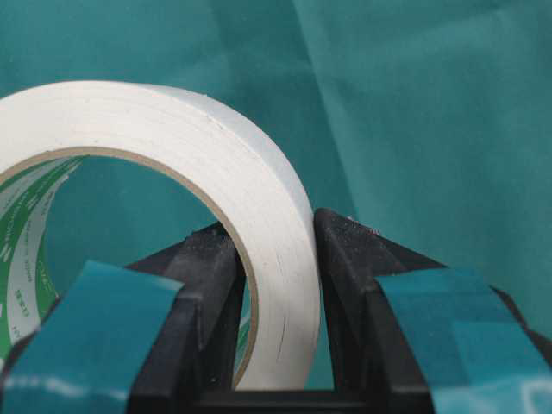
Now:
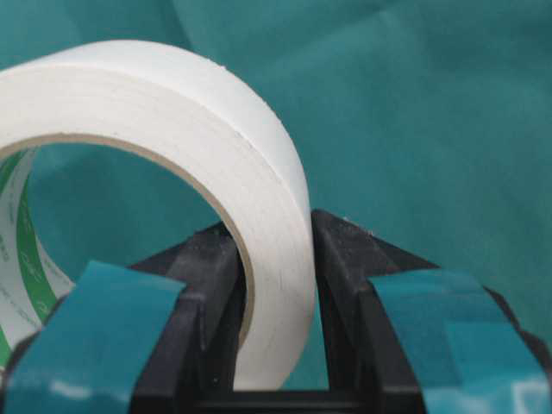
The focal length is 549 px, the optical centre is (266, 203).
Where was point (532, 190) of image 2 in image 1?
out of view
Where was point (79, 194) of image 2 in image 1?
hidden
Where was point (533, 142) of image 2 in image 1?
out of view
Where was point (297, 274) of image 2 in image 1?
moved
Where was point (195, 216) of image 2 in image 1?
hidden
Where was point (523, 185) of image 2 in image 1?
out of view
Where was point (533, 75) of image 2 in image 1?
out of view
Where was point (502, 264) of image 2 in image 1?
out of view
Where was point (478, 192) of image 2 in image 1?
out of view
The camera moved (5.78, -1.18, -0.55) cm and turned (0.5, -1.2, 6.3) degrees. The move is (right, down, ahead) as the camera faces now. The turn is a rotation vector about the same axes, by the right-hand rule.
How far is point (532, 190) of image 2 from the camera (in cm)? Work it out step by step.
Match in image 1: out of view, so can't triangulate
Depth by eye ≈ 31.2 cm
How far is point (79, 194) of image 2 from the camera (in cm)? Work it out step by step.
Match in image 1: hidden, so can't triangulate
Depth by eye ≈ 33.2 cm
